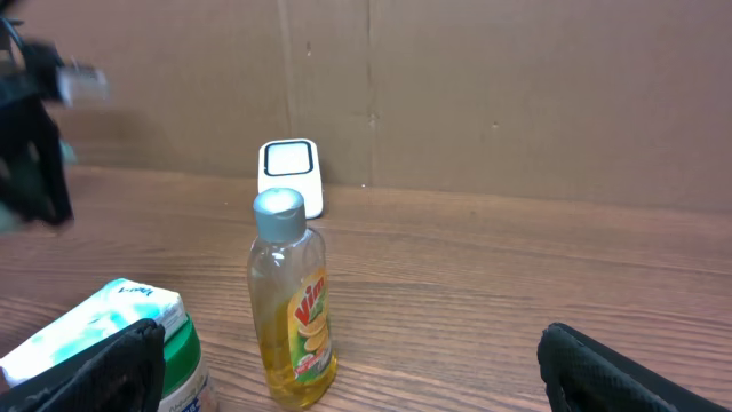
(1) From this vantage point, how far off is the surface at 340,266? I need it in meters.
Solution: 0.440 m
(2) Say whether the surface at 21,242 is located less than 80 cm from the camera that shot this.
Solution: Yes
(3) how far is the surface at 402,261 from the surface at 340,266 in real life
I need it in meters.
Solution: 0.074 m
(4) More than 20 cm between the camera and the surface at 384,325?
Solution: Yes
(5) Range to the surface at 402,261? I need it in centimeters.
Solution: 44.6 cm
